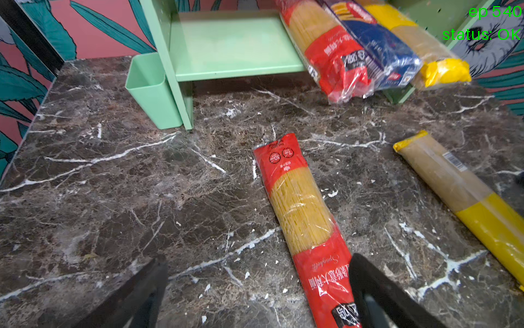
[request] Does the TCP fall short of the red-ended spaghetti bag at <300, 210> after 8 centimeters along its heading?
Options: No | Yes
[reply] Yes
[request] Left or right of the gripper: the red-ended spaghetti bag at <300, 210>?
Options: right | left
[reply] right
